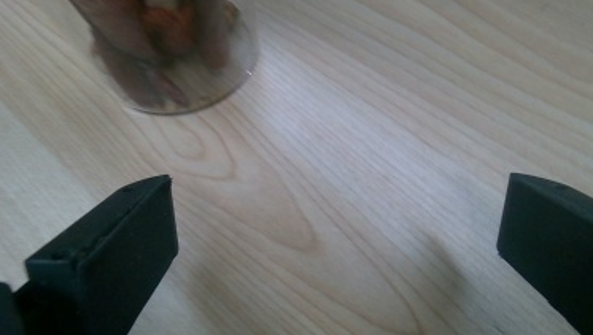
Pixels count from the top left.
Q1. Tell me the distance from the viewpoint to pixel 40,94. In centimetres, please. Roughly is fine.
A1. 13 centimetres

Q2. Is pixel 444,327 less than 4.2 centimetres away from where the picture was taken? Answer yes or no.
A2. no

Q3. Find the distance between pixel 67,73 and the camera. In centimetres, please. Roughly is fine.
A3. 14 centimetres

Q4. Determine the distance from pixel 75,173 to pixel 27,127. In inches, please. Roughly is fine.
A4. 1 inch

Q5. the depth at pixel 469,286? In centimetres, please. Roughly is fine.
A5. 10 centimetres

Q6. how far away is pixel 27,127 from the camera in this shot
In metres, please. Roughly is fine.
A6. 0.13 metres

